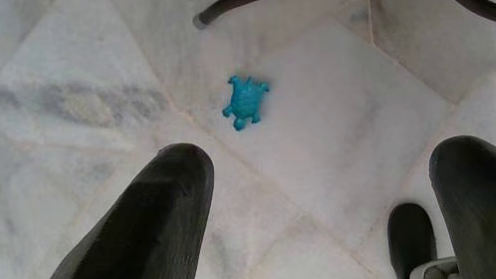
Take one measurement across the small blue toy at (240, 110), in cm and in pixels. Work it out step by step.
True size ≈ 9.0 cm
Edges: (235, 129), (251, 78)
Size in pixels = √((251 − 235)² + (129 − 78)²) = 53 px
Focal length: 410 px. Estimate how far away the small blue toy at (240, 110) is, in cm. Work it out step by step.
Depth = focal length × true size ÷ size in pixels = 410 × 9.0 ÷ 53 = 69.6 cm
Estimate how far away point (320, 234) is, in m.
0.661
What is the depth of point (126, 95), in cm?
73.1
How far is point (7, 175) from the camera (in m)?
0.751
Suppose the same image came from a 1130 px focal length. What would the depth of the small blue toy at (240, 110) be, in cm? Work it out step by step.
Depth = focal length × true size ÷ size in pixels = 1130 × 9.0 ÷ 53 = 191.9 cm
